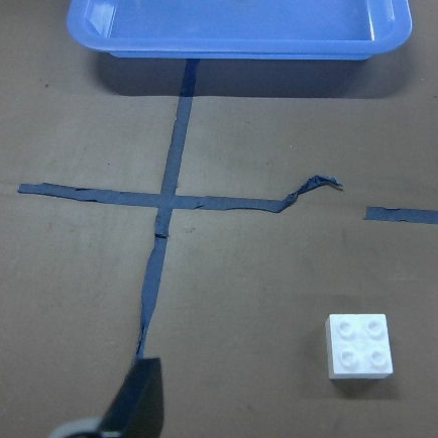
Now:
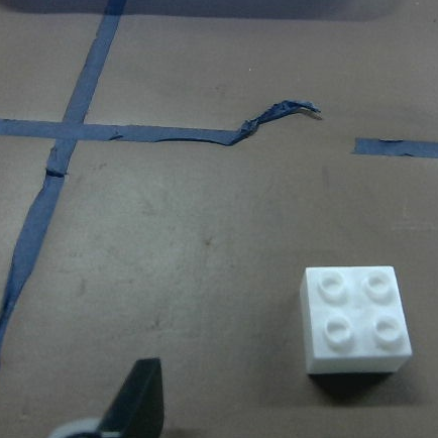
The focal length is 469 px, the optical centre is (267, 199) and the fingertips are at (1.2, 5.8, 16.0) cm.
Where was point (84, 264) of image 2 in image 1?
[187, 303]
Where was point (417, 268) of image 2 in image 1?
[402, 309]
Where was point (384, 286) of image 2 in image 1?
[378, 328]
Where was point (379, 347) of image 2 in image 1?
[373, 367]
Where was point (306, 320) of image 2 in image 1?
[329, 349]
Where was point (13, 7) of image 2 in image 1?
[112, 89]
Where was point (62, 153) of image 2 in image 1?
[163, 220]
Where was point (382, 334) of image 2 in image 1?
[375, 360]
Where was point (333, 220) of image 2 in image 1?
[348, 272]
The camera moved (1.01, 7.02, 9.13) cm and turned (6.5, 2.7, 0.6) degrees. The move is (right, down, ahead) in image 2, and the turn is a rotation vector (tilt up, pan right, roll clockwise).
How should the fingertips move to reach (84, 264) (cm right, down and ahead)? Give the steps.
Same point in image 1: (187, 303)
Lens distortion: small
Corrected for the turn = (187, 303) rotated by (-6.5, -2.7, -0.6) degrees = (162, 363)
Disparity in y = 363 - 264 = 99 px
Pixels from centre = 363 - 199 = 164 px
Depth = (focal length · move down - pixels from centre · move ahead) / disparity = (469 · 7.02 - 164 · 9.13) / 99 = (3292.38 - 1497.32) / 99 = 1795.06 / 99 = 18.1 cm
Right of the camera = (x - centre x) · depth / focal length = (84 - 267) · 18.1 / 469 = -7.1 cm
Down from the camera = (y - centre y) · depth / focal length = (264 - 199) · 18.1 / 469 = 2.5 cm
Offset = (right, down, depth) - fingertips = (-7.1, 2.5, 18.1) - (1.2, 5.8, 16.0) = (-8.3, -3.3, 2.1) cm
Between the fingers? no
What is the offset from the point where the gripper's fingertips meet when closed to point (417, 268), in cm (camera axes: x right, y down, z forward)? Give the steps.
Same point in image 1: (402, 309)
Lens distortion: small
Corrected for the turn = (402, 309) rotated by (-6.5, -2.7, -0.6) degrees = (384, 364)
Disparity in y = 364 - 268 = 96 px
Pixels from centre = 364 - 199 = 165 px
Depth = (focal length · move down - pixels from centre · move ahead) / disparity = (469 · 7.02 - 165 · 9.13) / 96 = (3292.38 - 1506.45) / 96 = 1785.93 / 96 = 18.6 cm
Right of the camera = (x - centre x) · depth / focal length = (417 - 267) · 18.6 / 469 = 5.9 cm
Down from the camera = (y - centre y) · depth / focal length = (268 - 199) · 18.6 / 469 = 2.7 cm
Offset = (right, down, depth) - fingertips = (5.9, 2.7, 18.6) - (1.2, 5.8, 16.0) = (4.7, -3.1, 2.6) cm
Between the fingers? no
